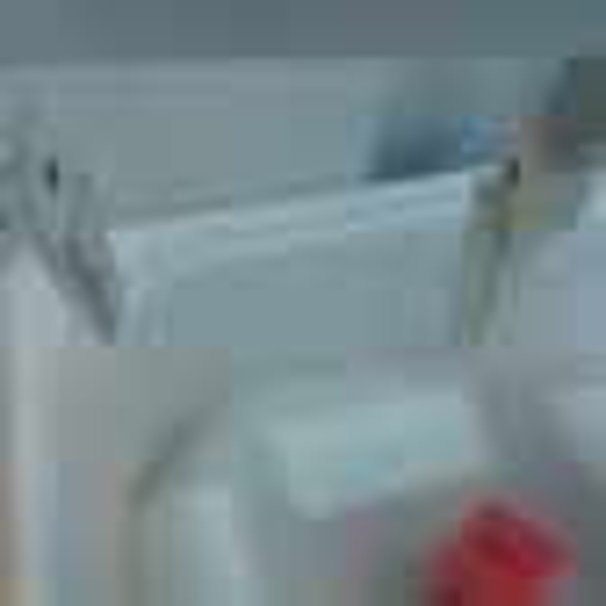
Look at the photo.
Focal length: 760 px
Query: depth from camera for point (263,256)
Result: 31.4 cm
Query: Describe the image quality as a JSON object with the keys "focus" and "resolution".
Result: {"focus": "blurry", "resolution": "low"}
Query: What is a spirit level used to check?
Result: Whether a surface is level or plumb
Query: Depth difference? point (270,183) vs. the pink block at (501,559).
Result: 9.2 cm
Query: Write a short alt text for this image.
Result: A robot gripper's two fingers hang over a pale plastic container with a brightly coloured block inside.
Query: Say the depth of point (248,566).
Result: 30.5 cm
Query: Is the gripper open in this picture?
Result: Yes, its two fingers are spread apart.
